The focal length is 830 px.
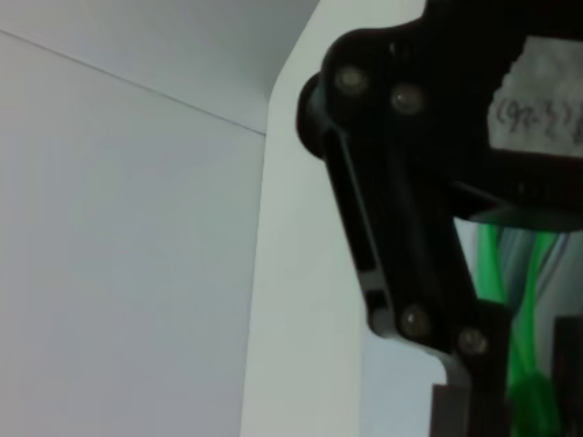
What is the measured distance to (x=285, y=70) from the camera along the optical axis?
0.86m

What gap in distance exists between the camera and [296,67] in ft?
2.66

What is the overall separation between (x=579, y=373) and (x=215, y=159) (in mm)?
614

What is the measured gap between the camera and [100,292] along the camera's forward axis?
59.8 cm

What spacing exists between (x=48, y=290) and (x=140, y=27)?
347mm

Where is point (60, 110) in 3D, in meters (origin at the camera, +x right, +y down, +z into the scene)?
(-0.197, -0.092, 0.696)

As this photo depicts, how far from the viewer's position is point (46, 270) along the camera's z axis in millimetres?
588

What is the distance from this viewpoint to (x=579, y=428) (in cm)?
15.7

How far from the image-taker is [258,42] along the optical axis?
2.987 feet

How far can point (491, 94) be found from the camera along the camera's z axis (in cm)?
14.4

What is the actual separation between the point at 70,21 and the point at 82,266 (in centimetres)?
28.7

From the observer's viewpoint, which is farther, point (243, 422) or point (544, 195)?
point (243, 422)

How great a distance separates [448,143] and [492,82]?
13mm

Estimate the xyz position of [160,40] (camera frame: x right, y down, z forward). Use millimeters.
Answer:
(-132, -180, 828)

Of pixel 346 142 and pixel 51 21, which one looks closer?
pixel 346 142

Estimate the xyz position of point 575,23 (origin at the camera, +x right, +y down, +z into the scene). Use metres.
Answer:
(0.047, -0.033, 0.144)

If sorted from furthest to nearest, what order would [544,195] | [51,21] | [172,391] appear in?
1. [51,21]
2. [172,391]
3. [544,195]

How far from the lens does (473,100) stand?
14.4cm

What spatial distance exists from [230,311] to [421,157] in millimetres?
516

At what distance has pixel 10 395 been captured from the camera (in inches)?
20.29

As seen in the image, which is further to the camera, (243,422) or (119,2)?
(119,2)

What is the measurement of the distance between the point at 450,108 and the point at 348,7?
59.1 cm

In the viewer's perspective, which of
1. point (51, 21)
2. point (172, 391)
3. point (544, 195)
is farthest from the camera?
point (51, 21)
